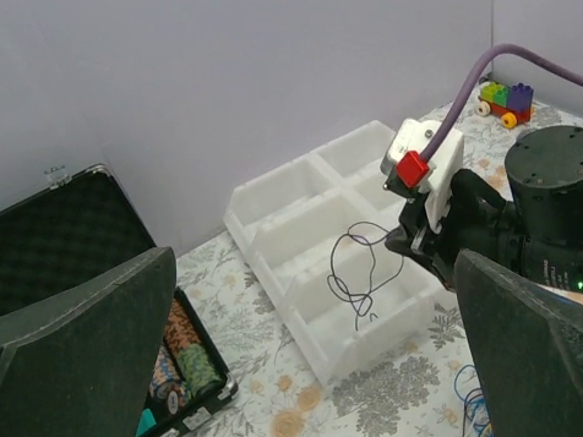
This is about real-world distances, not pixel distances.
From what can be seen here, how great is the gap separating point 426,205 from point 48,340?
297 millimetres

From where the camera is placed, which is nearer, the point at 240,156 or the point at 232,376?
the point at 232,376

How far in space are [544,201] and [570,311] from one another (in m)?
0.210

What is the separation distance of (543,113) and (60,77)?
32.22 inches

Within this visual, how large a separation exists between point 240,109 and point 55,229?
1.054ft

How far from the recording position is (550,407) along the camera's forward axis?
8.8 centimetres

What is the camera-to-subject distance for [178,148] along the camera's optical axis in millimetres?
754

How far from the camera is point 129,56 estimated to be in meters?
0.650

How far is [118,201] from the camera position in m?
0.678

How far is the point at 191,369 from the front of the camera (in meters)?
0.614

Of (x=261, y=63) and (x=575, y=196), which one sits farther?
(x=261, y=63)

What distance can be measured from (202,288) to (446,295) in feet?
1.231

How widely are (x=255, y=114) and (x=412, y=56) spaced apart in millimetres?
336

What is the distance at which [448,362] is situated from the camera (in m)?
0.580

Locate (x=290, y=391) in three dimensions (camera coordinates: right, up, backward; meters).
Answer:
(0.000, -0.215, -0.607)

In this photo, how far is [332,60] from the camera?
0.810 meters

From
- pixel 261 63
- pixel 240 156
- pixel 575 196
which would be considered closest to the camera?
pixel 575 196

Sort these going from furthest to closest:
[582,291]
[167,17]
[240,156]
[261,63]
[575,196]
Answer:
[240,156], [261,63], [167,17], [582,291], [575,196]

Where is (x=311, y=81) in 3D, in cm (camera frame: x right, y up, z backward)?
(3.5, 23.4, -81.2)

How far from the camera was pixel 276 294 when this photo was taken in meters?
0.675

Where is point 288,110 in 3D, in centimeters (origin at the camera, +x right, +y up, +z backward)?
(-0.4, 18.4, -81.8)

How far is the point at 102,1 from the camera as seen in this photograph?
602mm
